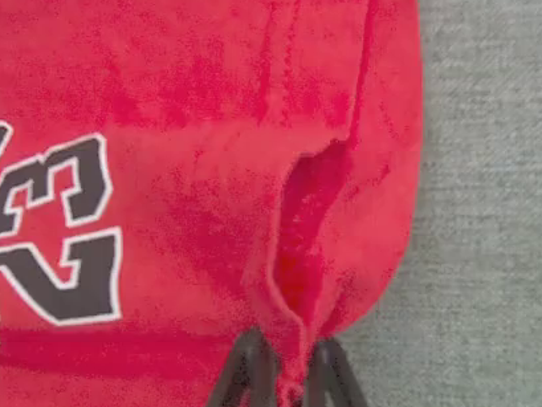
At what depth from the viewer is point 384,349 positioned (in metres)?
0.12

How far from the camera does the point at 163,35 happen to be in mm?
130

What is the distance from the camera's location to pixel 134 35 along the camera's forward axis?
131mm

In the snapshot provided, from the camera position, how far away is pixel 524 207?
0.11 meters

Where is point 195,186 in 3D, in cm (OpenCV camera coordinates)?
(-1.3, -0.3, 11.1)

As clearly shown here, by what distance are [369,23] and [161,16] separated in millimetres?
40

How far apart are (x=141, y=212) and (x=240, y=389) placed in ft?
0.13

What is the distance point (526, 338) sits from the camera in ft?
0.36

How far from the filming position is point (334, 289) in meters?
0.10

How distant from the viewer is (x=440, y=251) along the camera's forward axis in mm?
116

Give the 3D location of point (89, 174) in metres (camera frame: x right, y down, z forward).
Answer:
(-0.033, -0.005, 0.122)

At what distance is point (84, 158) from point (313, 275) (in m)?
0.05

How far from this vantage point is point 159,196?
11.4 centimetres

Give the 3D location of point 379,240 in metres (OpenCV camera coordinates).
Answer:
(0.018, 0.006, 0.106)

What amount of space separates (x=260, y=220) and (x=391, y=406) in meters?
0.04

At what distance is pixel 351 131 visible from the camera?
4.46 inches

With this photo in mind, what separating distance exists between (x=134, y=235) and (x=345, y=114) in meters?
0.04

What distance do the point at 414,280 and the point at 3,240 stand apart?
76 millimetres
